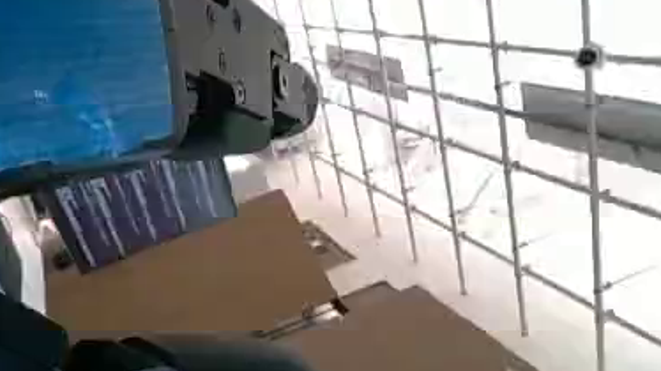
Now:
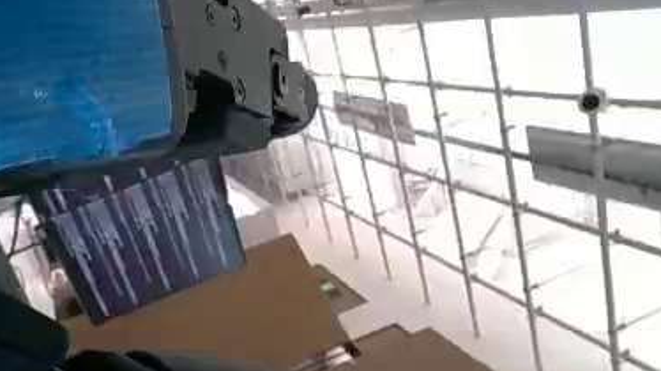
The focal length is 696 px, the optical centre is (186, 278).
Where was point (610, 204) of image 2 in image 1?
[602, 163]
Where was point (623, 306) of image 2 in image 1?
[609, 266]
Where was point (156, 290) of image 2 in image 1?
[143, 240]
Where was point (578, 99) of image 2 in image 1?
[575, 55]
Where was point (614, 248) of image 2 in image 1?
[603, 207]
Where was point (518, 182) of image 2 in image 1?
[511, 140]
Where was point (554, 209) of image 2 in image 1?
[545, 167]
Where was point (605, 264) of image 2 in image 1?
[594, 223]
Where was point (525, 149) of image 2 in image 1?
[519, 106]
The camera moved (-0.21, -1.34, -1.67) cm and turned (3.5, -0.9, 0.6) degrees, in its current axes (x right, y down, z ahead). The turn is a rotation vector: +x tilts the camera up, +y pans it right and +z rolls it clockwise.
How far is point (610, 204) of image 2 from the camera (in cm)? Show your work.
Same point in image 1: (602, 163)
Lens distortion: small
With the camera's turn undone = (602, 163) rotated by (-3.5, 0.9, -0.6) degrees = (612, 201)
Shift in y = 201 - 204 = -3 px, too small to triangulate
Estimated depth ~ 339.9 cm
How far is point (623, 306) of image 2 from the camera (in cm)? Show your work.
Same point in image 1: (609, 266)
Lens distortion: small
With the camera's turn undone = (609, 266) rotated by (-3.5, 0.9, -0.6) degrees = (624, 304)
Shift in y = 304 - 306 = -2 px, too small to triangulate
Estimated depth ~ 350.0 cm
